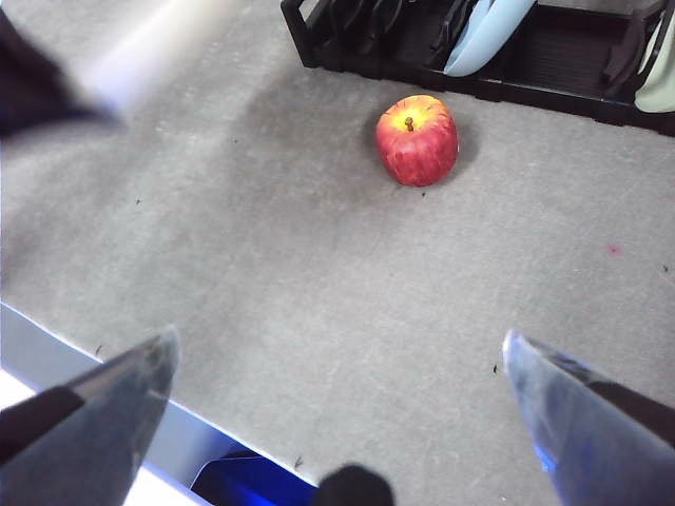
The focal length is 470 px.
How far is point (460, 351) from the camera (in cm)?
36.6
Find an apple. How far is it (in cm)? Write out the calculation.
Position in the image: (416, 132)
Opposite edges: (398, 101), (437, 180)
Apparent span = sqrt((437 - 398)^2 + (180 - 101)^2) = 88 px
Actual span: about 7.5 cm
Distance = focal length * actual span / apparent span = 470 * 7.5 / 88 = 40.1 cm
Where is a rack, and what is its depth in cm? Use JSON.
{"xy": [550, 67], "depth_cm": 45.3}
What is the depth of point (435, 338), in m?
0.37
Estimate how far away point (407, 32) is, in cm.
51.3
